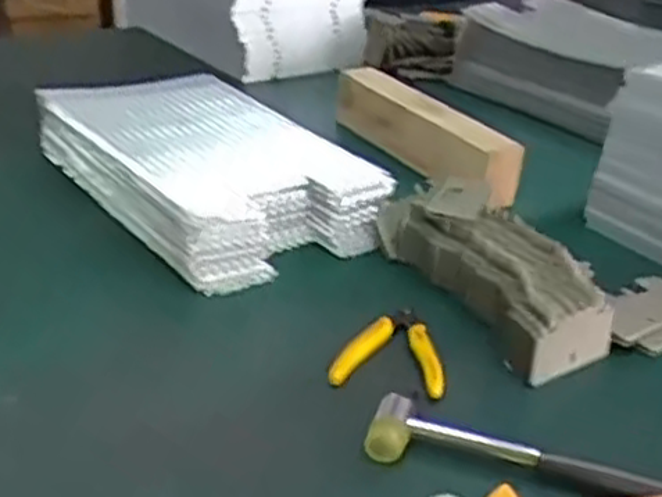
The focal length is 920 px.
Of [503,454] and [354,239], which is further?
[354,239]

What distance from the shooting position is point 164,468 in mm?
597

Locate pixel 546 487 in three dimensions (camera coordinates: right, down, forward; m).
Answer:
(0.132, 0.147, 0.557)

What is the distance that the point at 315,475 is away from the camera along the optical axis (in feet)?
1.957

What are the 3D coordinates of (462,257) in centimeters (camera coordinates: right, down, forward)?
(10.4, 0.7, 72.2)

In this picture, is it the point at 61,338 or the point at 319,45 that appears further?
the point at 319,45

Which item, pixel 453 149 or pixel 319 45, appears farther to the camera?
pixel 319 45

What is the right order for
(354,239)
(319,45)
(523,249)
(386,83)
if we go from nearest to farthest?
(523,249)
(354,239)
(386,83)
(319,45)

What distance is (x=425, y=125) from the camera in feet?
3.163

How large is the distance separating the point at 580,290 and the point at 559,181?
1.054ft

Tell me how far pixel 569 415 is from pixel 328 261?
0.811ft

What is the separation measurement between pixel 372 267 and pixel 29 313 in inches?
11.16

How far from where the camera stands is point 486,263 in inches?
28.36

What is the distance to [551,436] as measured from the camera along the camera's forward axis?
2.191 feet

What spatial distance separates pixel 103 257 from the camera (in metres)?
0.771

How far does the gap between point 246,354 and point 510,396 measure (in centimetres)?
19.4

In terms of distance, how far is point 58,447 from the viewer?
592mm

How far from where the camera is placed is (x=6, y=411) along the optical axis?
2.007ft

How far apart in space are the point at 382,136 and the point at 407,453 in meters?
0.511

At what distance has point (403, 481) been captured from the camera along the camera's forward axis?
58.3 centimetres

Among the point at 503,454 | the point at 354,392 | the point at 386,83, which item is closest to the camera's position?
the point at 503,454

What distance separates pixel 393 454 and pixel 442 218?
248 mm

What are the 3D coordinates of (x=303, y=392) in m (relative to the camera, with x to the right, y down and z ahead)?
(-0.019, 0.100, 0.640)
